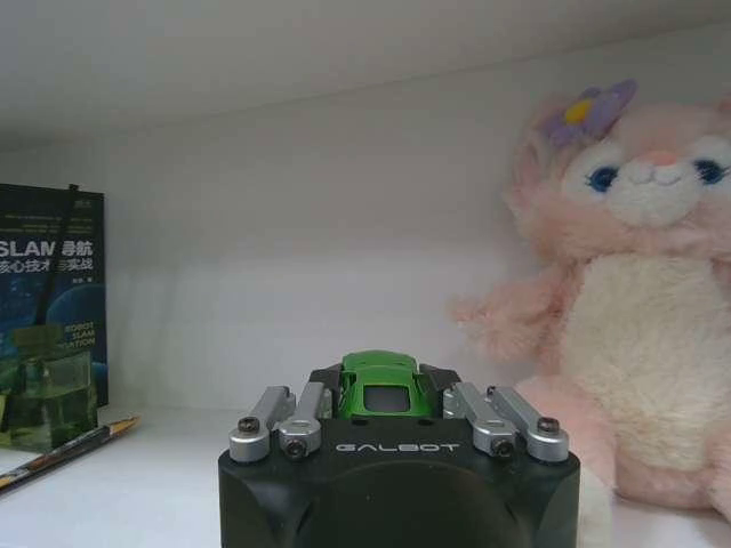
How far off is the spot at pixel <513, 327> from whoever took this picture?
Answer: approximately 30.4 cm
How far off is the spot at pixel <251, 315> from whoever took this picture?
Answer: approximately 47.6 cm
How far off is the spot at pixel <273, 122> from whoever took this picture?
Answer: approximately 45.2 cm
